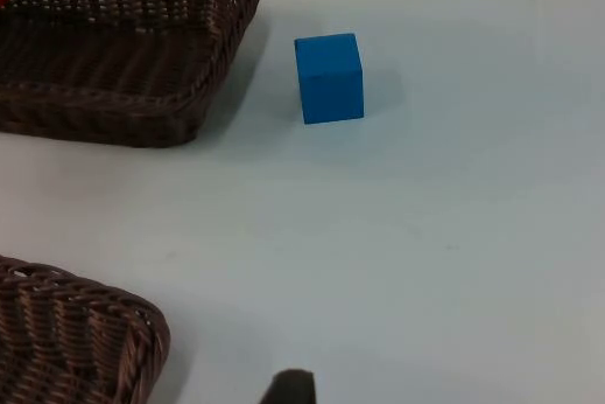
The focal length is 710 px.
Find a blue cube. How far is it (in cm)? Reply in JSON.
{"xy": [329, 64], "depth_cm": 55.2}
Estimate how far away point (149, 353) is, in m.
0.372
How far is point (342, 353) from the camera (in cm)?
44.2
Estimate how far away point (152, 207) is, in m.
0.527
